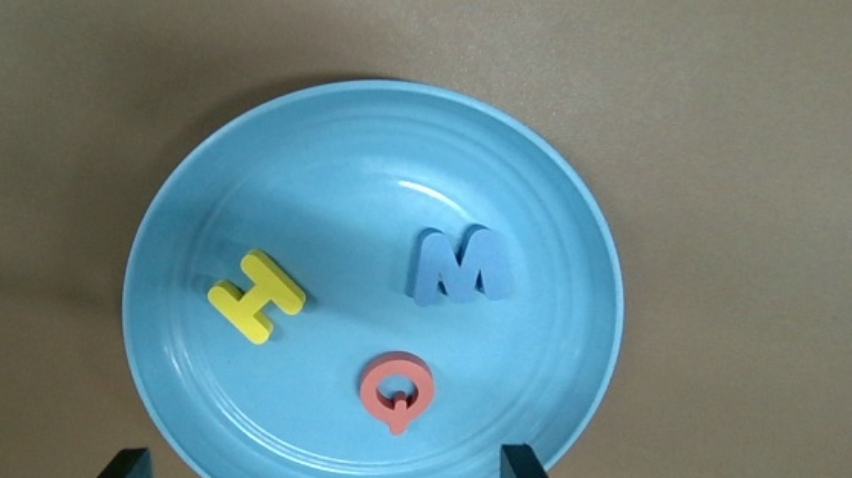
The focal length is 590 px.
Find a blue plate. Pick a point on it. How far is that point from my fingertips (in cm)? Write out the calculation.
Where the fingertips would meet: at (328, 454), depth ≈ 16.4 cm
Blue plate: at (330, 179), depth ≈ 23.5 cm
Ahead = object depth - fingertip depth = 23.5 - 16.4 = 7.1 cm
Right of the fingertips ≈ -0.4 cm
Down from the fingertips ≈ -8.3 cm
Total distance = sqrt(ahead^2 + right^2 + down^2) = sqrt(7.1^2 + (-0.4)^2 + (-8.3)^2) = 10.9 cm
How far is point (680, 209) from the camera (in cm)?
24.6
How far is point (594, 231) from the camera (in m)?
0.224
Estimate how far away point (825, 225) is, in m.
0.249
